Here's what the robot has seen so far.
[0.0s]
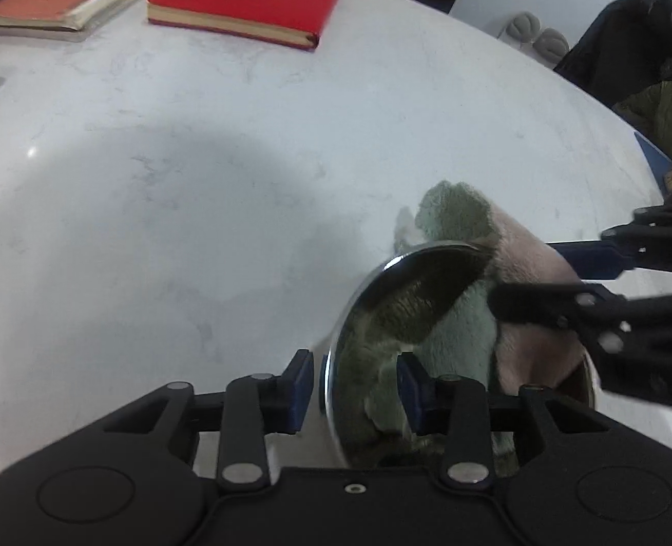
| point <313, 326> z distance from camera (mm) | 195 |
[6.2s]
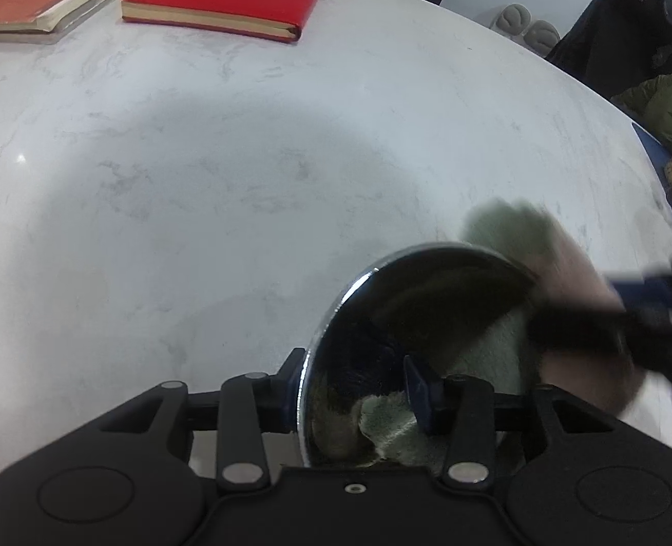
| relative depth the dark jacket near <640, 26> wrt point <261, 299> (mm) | 516 |
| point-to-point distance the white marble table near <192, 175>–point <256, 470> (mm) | 180 |
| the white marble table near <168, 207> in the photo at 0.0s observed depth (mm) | 204 |
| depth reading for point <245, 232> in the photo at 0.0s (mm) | 210 |
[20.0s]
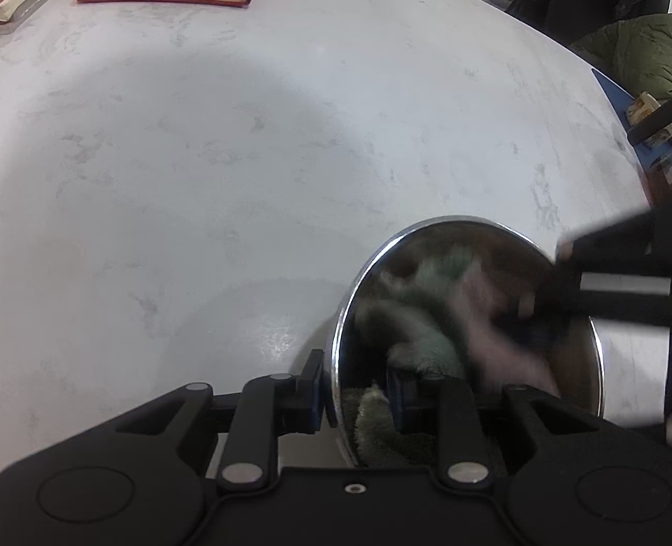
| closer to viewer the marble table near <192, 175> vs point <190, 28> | marble table near <192, 175> |
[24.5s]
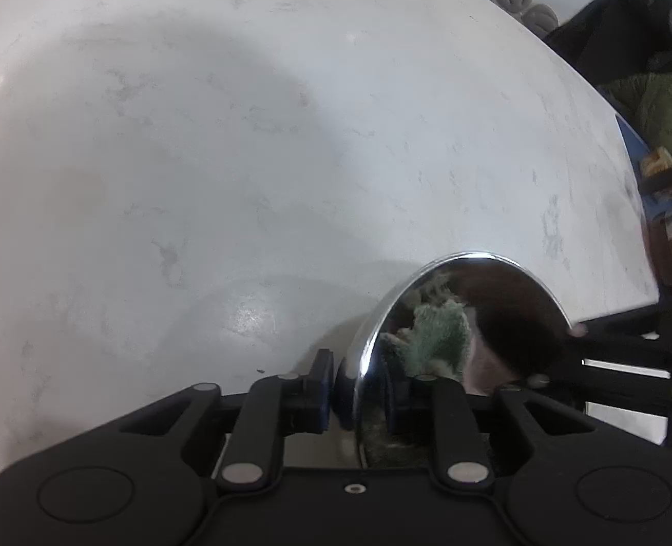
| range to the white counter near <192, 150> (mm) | 182 |
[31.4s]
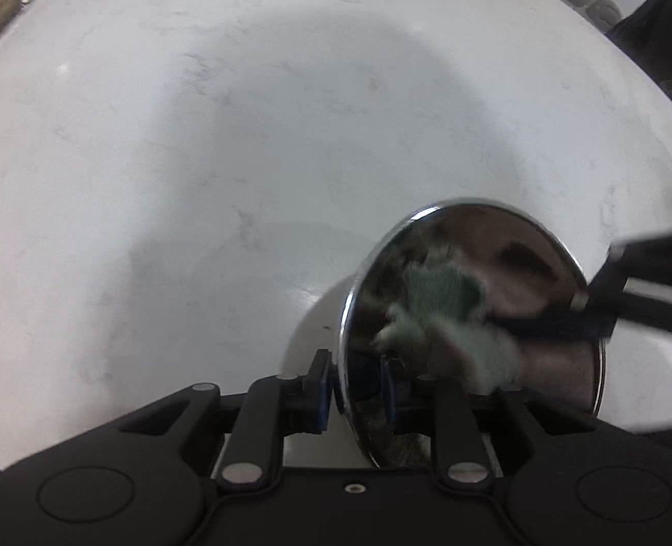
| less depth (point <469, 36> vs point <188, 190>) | point <188, 190> |
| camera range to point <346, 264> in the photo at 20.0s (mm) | 198 |
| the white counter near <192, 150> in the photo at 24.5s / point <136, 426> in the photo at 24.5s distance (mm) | 149 |
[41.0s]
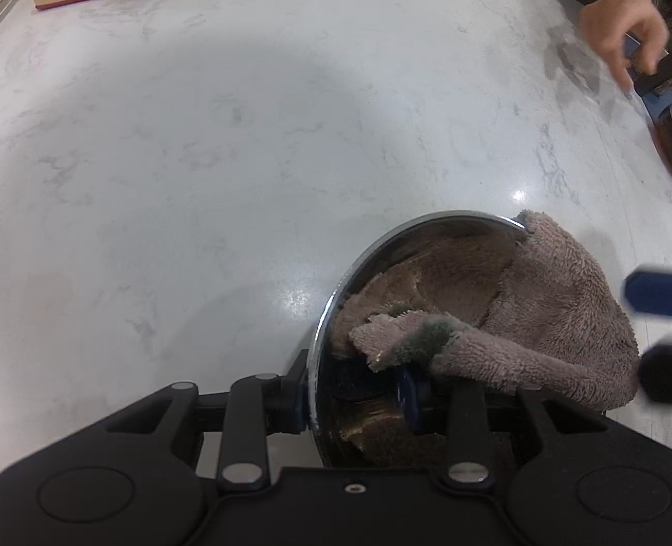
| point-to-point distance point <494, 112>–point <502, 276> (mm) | 168 |
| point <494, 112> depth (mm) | 247 |
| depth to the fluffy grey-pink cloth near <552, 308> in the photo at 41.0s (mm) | 129 |
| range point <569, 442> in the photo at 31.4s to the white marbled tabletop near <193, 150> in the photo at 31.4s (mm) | 206 |
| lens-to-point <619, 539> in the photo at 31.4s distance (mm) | 34 |
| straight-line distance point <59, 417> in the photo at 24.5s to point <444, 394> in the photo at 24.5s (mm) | 152 |
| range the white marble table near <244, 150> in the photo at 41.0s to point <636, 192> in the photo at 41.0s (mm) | 337 |
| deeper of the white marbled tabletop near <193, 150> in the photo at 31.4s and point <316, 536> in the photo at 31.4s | white marbled tabletop near <193, 150> in the photo at 31.4s |
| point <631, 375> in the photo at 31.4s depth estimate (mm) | 227 |
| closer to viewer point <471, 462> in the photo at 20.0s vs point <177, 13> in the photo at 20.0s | point <471, 462> in the photo at 20.0s |
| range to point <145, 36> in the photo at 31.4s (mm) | 201 |
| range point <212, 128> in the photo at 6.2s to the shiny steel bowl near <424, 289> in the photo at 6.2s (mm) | 169 |
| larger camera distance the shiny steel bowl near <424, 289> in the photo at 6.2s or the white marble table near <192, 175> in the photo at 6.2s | white marble table |
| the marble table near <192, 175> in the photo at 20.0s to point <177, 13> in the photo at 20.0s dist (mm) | 177 |
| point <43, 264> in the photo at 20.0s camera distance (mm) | 151 |
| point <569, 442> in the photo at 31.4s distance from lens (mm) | 62 |
